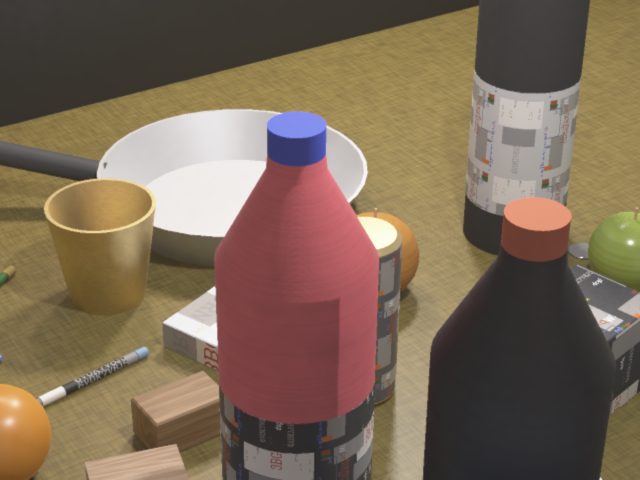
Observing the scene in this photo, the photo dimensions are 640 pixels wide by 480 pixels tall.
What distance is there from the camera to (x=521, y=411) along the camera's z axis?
61.0cm

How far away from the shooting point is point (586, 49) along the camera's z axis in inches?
61.31

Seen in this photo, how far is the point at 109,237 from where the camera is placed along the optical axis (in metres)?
1.036

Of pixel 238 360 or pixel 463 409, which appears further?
pixel 238 360

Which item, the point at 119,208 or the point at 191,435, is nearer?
the point at 191,435

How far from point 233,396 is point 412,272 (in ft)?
1.234

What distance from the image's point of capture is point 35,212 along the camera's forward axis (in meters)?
1.226

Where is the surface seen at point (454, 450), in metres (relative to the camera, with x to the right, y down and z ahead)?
(0.063, 0.099, 0.640)

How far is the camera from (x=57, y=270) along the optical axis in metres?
1.143

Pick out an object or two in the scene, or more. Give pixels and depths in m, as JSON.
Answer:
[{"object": "bottle", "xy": [296, 320], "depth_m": 0.690}, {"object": "block", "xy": [178, 413], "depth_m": 0.928}]

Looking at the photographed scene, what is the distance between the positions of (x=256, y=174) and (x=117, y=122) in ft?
0.617

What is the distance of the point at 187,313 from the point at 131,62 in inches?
18.13

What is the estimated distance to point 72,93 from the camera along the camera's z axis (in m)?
1.403

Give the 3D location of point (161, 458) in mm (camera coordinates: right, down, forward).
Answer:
(-101, 139, 860)

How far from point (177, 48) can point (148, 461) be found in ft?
2.258

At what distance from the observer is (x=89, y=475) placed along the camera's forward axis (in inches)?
33.29

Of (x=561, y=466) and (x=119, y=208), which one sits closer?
(x=561, y=466)

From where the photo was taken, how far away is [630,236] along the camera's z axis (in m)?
1.085
